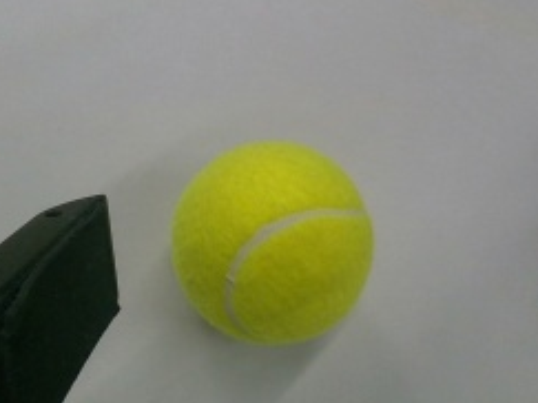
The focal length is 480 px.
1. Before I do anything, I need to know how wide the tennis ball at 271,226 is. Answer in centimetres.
About 5.9 cm.
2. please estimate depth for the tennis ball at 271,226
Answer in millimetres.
About 131 mm.
